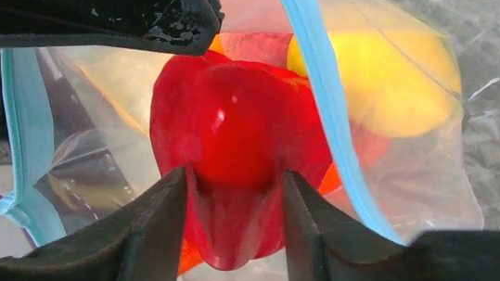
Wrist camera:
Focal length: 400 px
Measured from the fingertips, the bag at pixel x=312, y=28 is 6.7 cm away.
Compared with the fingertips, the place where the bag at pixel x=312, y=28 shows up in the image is higher.
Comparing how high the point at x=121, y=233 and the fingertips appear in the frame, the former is lower.
